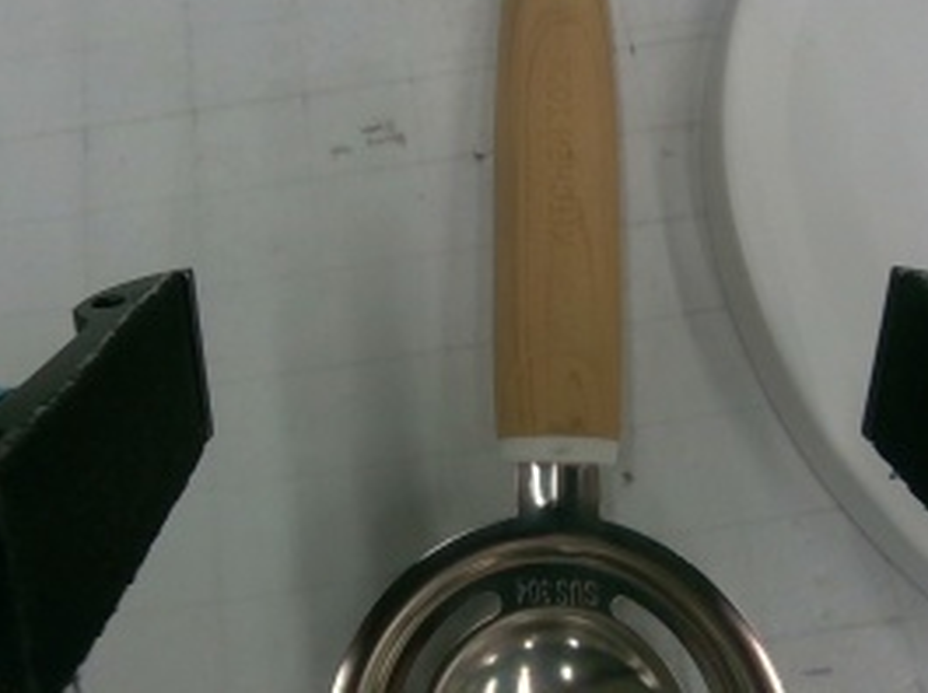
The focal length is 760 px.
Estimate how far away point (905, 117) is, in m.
0.141
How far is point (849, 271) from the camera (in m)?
0.133
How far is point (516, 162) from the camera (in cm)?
13.6
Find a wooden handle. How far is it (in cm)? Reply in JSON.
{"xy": [555, 71], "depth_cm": 14.0}
